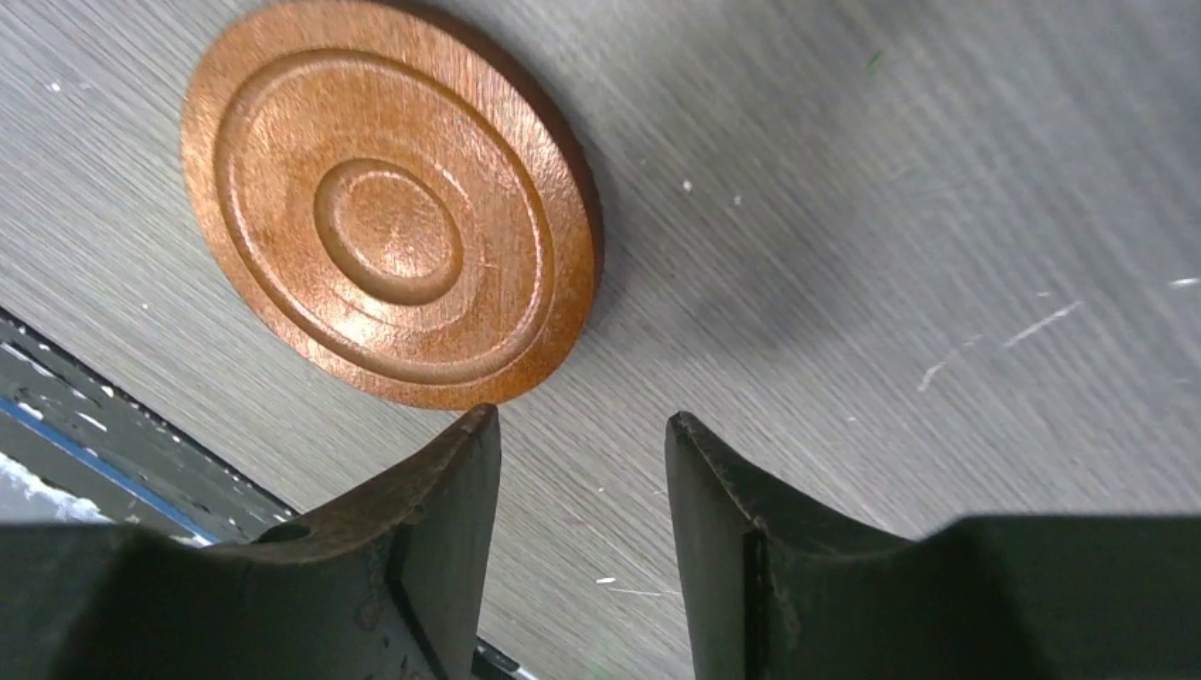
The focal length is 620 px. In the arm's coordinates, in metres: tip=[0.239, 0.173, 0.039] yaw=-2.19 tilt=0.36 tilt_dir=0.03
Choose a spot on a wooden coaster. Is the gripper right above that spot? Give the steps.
Wooden coaster: pixel (394, 191)
Where the gripper would land: (605, 354)
Error right in the picture ~ -0.052 m
Error up in the picture ~ 0.047 m
Picture right, in the arm's axes = (cos(yaw), sin(yaw)) = (cos(-2.19), sin(-2.19)) = (-0.580, -0.814)
Picture up, in the arm's axes = (-sin(yaw), cos(yaw)) = (0.814, -0.580)
Move = error right * picture right + error up * picture up = -0.052 * (-0.580, -0.814) + 0.047 * (0.814, -0.580) = (0.068, 0.015) m
New position = tip + move = (0.239, 0.173) + (0.068, 0.015) = (0.307, 0.188) m
Distance to move = sqrt(0.068**2 + 0.015**2) = 0.070 m
Lined up (within 0.02 m)? 0.070 >= 0.02, so no
